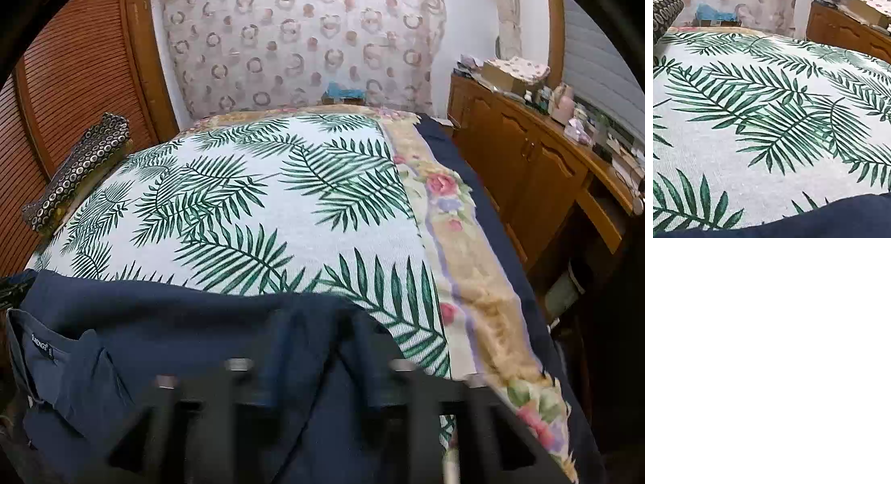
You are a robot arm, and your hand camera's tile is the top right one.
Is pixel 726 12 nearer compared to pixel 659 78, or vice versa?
pixel 659 78

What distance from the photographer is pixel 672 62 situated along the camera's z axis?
0.269 m

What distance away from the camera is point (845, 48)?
6.207 ft

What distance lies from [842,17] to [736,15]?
83.8cm

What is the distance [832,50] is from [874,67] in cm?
9.0

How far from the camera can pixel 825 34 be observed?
2100mm

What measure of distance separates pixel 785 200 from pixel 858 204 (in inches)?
1.81

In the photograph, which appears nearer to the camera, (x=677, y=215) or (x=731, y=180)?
(x=677, y=215)

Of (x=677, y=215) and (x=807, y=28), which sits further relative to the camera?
(x=807, y=28)

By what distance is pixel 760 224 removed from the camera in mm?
120

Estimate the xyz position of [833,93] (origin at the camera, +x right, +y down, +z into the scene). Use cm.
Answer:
(7.6, -3.3, 30.0)

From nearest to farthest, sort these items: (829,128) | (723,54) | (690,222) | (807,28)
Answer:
(690,222), (829,128), (723,54), (807,28)

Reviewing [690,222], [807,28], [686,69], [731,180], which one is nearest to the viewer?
[690,222]

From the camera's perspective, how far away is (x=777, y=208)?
14.1 cm

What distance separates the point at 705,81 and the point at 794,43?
0.795ft

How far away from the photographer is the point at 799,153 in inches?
7.40

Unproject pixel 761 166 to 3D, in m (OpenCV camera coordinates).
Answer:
(-0.007, 0.031, 0.165)

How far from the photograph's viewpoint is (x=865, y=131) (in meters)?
0.249

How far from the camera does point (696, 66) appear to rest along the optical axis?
0.270 m

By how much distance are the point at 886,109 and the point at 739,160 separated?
0.776ft

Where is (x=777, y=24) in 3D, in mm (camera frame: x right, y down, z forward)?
(101, -833, 2138)

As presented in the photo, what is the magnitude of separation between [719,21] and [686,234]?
191.6 cm

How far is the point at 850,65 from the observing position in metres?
0.426
